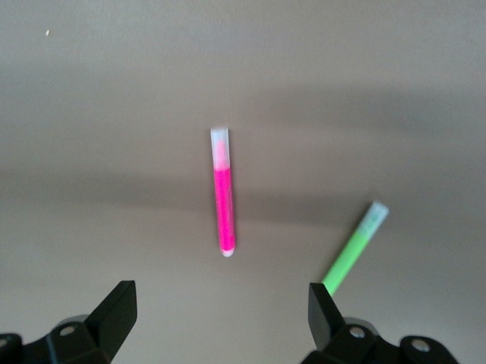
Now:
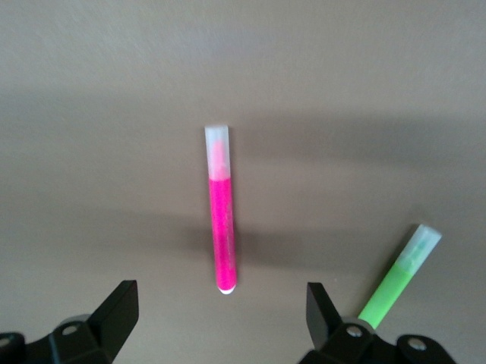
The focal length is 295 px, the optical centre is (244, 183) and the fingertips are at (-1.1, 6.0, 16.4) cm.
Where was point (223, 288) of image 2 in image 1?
[224, 253]
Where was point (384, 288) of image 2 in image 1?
[347, 250]
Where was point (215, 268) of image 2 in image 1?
[218, 237]
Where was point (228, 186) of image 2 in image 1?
[229, 173]
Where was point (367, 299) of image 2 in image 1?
[333, 260]
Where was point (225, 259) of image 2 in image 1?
[226, 231]
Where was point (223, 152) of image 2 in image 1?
[225, 148]
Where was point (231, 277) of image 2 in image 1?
[231, 244]
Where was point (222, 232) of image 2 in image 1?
[224, 210]
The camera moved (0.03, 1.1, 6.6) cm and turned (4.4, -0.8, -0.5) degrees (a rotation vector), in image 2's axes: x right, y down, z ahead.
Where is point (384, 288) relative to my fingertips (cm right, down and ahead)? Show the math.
Match in image 1: (347, 250)
Lens distortion: small
Corrected for the turn = (347, 250) rotated by (-4.4, 0.8, 0.5) degrees = (353, 276)
Shift in x = 353 - 384 = -31 px
Pixels from centre = 353 - 244 = 109 px
Depth = (focal length * move right - pixels from centre * move ahead) / shift = (295 * 0.03 - 109 * 6.6) / (-31) = (8.85 - 719.4) / (-31) = -710.55 / (-31) = 22.9 cm
Right of the camera ≈ 11.0 cm
Down from the camera ≈ 8.3 cm
From the fingertips = (right, down, depth) - fingertips = (11.0, 8.3, 22.9) - (-1.1, 6.0, 16.4) = (12.1, 2.3, 6.5) cm
Between the fingers? no
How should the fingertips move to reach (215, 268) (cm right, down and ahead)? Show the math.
Match in image 1: (218, 237)
Lens distortion: small
Corrected for the turn = (218, 237) rotated by (-4.4, 0.8, 0.5) degrees = (221, 261)
Shift in y = 261 - 268 = -7 px, too small to triangulate
Estimated depth ≈ 23.8 cm
Right of the camera = (x - centre x) * depth / focal length = (215 - 244) * 23.8 / 295 = -2.3 cm
Down from the camera = (y - centre y) * depth / focal length = (268 - 183) * 23.8 / 295 = 6.9 cm
From the fingertips = (right, down, depth) - fingertips = (-2.3, 6.9, 23.8) - (-1.1, 6.0, 16.4) = (-1.2, 0.9, 7.4) cm
Between the fingers? no
